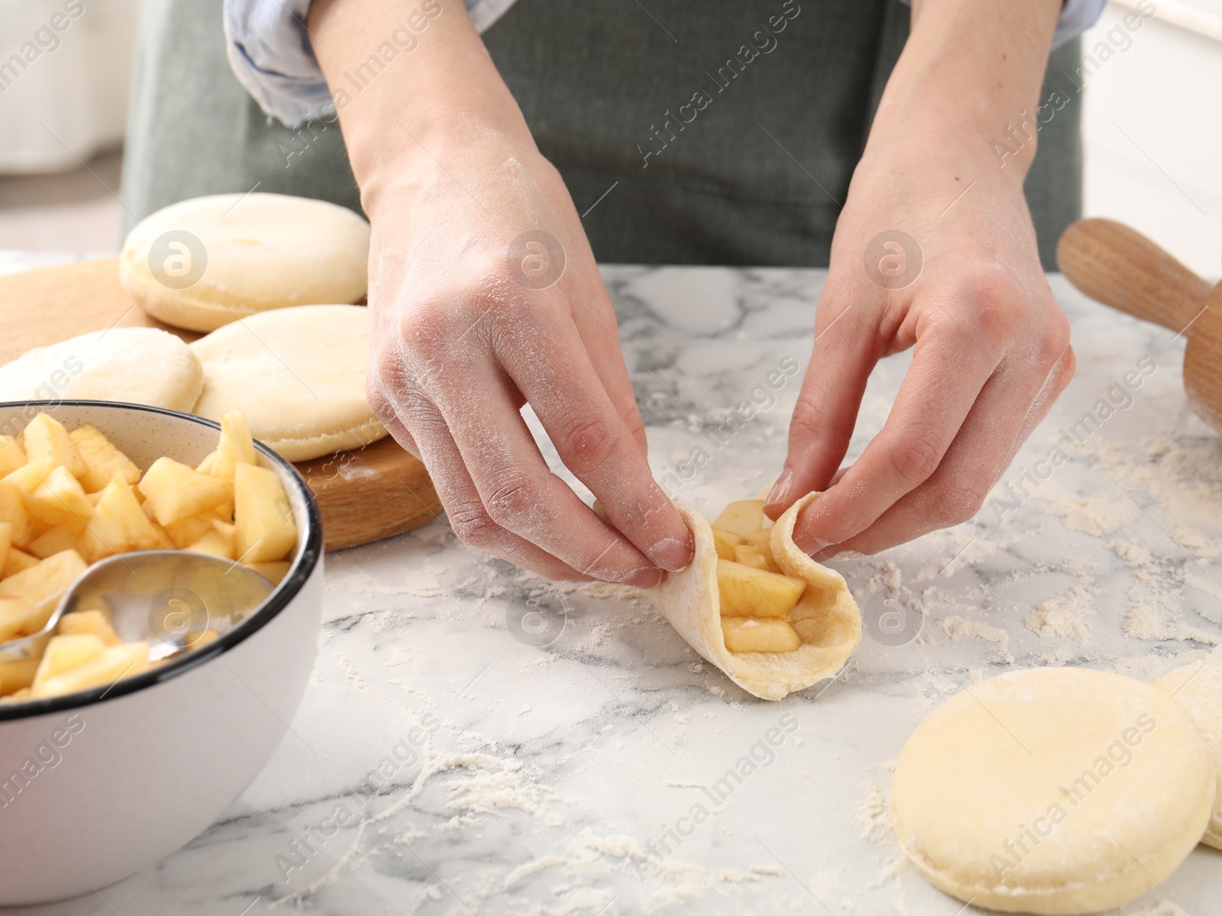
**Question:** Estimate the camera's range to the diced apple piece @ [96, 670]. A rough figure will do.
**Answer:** That's 35 cm.

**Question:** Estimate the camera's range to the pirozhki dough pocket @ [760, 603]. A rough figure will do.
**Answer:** That's 46 cm.

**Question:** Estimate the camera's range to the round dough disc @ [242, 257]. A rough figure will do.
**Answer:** That's 60 cm.

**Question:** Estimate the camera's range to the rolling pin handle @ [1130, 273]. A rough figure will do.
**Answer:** That's 61 cm.

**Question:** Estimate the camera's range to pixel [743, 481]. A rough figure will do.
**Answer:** That's 55 cm.

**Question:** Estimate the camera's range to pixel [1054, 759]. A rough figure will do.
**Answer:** That's 40 cm.

